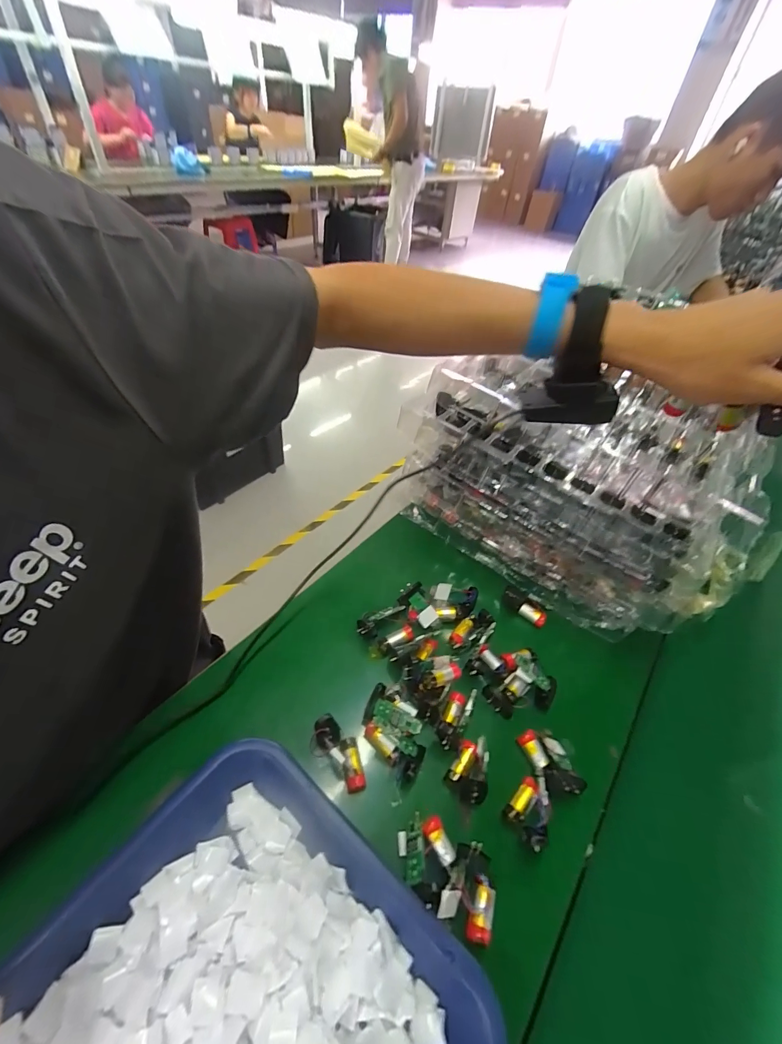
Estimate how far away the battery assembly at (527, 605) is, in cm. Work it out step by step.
Opposite edges: (503, 593), (546, 622)
Real span: about 5.9 cm
Span in pixels = sqrt((546 - 503)^2 + (622 - 593)^2) = 52 px
Focal length: about 390 px
Distance from the camera = focal length * real span / span in pixels = 390 * 5.9 / 52 = 44.2 cm
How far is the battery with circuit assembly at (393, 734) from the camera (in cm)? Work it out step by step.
Opposite edges: (380, 682), (408, 785)
Real span: about 9.3 cm
Span in pixels = sqrt((408 - 380)^2 + (785 - 682)^2) = 107 px
Distance from the camera = focal length * real span / span in pixels = 390 * 9.3 / 107 = 33.9 cm
